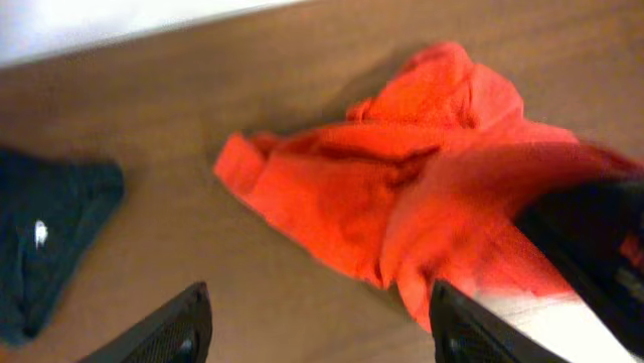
[request] Distance, please: fingertips to the black garment at (x=58, y=197). [cm]
[reply] 32.4 cm
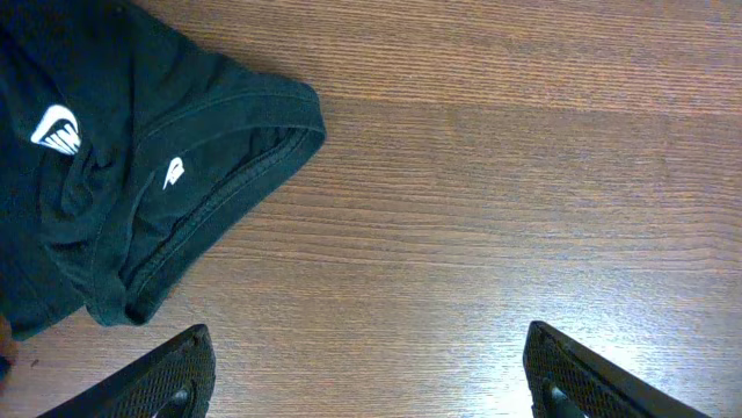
[request] Distance, please: fingertips to the black garment at (x=155, y=137). [cm]
[reply] 16.9 cm
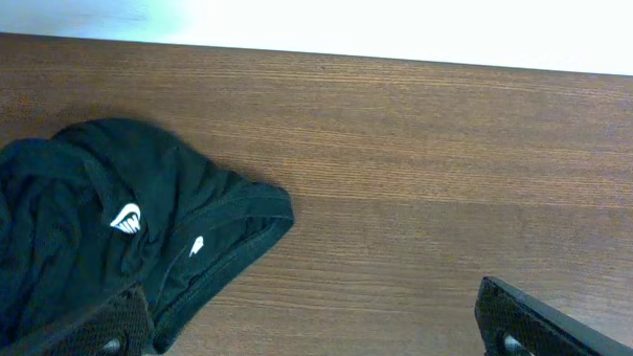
[request] Distance, please: fingertips to the black garment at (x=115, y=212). [cm]
[reply] 25.3 cm
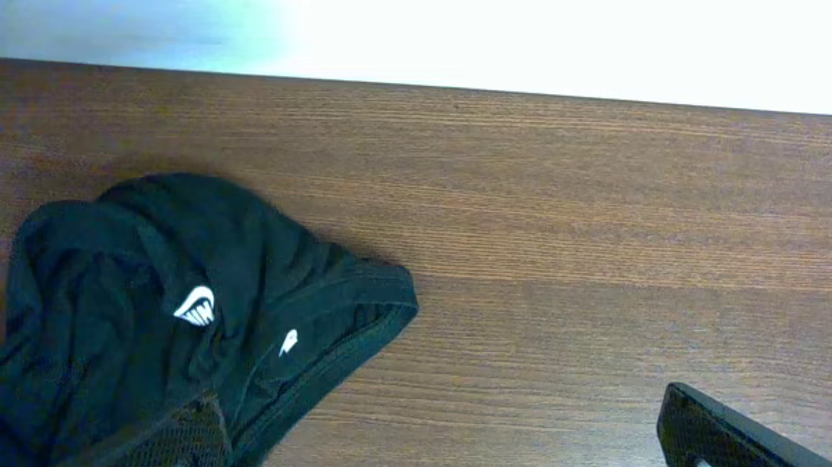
[request] Distance, please: fingertips to the black garment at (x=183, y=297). [cm]
[reply] 25.2 cm
